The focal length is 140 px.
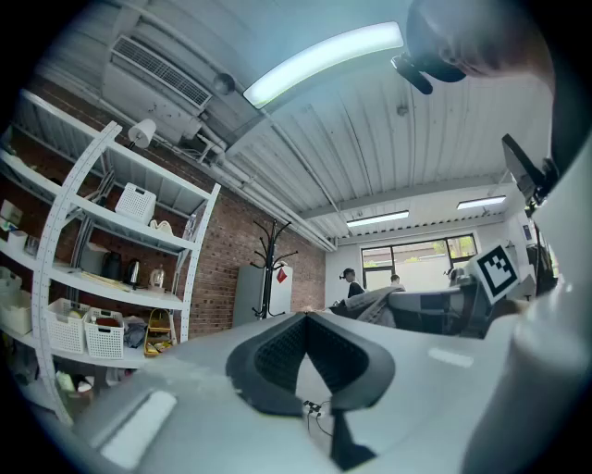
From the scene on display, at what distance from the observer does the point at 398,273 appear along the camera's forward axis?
10.628 ft

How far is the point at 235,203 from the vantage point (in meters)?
1.939

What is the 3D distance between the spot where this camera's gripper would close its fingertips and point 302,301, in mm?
3149

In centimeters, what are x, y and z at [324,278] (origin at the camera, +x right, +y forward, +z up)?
(76.2, 405.5, -118.7)

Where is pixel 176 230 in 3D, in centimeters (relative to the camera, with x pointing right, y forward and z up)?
(-130.2, 120.3, 8.2)

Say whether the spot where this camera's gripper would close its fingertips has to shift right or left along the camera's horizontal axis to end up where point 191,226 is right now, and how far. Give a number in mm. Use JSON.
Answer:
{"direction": "left", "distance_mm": 830}

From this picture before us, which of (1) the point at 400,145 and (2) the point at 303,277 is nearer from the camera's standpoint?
(1) the point at 400,145

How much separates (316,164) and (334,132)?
1.712 feet

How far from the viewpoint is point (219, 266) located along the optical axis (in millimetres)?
1604

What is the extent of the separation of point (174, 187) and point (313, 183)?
188.8 centimetres

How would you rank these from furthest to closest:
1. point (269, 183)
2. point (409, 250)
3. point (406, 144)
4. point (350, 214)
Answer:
point (409, 250) > point (350, 214) > point (269, 183) > point (406, 144)

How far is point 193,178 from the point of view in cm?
142.5

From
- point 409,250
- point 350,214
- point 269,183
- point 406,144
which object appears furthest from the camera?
point 409,250

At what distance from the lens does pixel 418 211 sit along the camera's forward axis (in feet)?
8.160

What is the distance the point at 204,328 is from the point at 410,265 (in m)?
4.486

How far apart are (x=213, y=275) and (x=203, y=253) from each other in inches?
11.43

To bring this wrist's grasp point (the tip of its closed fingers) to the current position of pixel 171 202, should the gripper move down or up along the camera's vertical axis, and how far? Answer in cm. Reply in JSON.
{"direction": "up", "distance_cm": 40.7}

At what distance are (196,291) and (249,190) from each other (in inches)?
57.21

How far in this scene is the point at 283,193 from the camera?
247.3 cm

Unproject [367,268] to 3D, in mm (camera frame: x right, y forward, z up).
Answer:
(1993, 3754, -851)

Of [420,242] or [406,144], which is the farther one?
[420,242]

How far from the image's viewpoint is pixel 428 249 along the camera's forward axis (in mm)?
2951

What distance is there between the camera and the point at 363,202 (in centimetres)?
229.2

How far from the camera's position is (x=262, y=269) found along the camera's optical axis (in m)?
1.507

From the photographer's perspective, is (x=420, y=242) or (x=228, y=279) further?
(x=420, y=242)

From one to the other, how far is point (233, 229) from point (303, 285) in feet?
6.570

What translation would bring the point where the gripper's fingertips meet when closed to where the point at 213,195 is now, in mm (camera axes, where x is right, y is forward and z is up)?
(-705, 899, 404)
